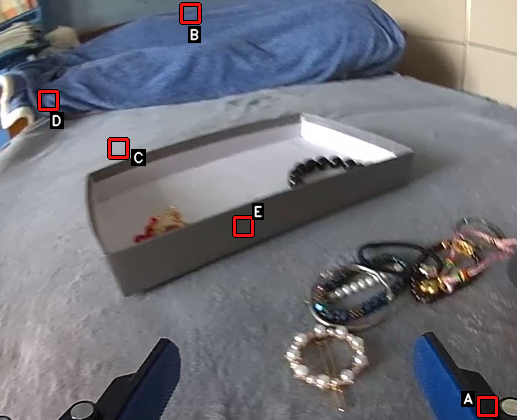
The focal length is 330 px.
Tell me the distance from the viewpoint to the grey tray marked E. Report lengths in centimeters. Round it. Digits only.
24
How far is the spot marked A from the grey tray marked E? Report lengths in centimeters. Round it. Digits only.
19
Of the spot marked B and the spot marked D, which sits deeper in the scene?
spot marked B
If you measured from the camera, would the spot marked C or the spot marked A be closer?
spot marked A
